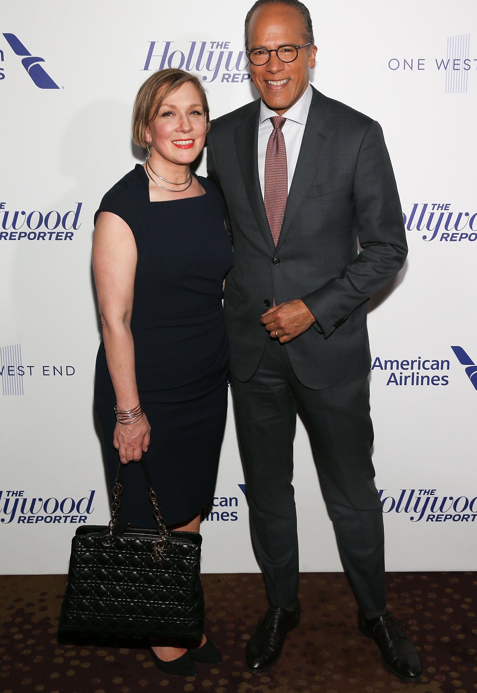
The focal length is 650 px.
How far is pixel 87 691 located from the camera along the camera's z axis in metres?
2.31

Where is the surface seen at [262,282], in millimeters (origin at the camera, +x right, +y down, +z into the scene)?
(80, -214, 2161)

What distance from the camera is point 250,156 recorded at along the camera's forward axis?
217 centimetres

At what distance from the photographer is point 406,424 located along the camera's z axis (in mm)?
2888

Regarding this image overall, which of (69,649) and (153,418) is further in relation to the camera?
(69,649)

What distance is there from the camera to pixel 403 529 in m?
3.03

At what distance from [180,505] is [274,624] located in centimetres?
65

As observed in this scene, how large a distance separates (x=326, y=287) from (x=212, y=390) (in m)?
0.53

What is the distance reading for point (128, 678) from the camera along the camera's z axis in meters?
2.37

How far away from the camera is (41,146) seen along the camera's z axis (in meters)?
2.62

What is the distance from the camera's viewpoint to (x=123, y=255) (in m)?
1.92

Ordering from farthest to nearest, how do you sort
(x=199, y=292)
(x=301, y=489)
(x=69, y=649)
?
(x=301, y=489) → (x=69, y=649) → (x=199, y=292)

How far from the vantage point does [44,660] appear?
2.47 meters

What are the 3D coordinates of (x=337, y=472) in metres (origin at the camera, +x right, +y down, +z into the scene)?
(0.35, 0.45, 2.33)

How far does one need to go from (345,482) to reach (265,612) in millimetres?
681

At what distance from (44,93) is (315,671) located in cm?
244

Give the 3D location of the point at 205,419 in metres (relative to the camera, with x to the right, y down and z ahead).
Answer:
(-0.11, 0.25, 2.25)

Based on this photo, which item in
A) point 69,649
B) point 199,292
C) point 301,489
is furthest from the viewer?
point 301,489

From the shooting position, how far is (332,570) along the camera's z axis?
3.06 meters

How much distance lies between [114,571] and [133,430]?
44 centimetres

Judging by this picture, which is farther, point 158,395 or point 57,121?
point 57,121

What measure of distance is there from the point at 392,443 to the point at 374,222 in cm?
120
